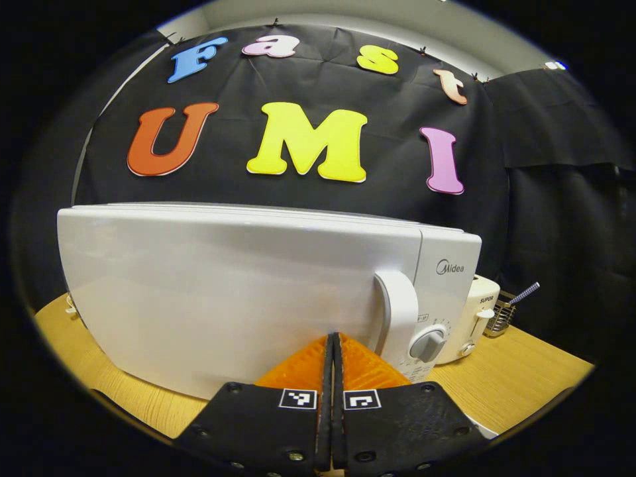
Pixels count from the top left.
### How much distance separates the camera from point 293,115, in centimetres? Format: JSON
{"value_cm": 53.3}

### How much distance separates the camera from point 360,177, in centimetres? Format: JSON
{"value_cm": 57.1}

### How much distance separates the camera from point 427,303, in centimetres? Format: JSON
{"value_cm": 13.1}

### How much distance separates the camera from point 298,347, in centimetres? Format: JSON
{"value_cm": 12.2}

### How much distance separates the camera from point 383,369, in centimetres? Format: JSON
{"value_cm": 8.3}

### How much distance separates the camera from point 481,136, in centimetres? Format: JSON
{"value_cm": 60.9}

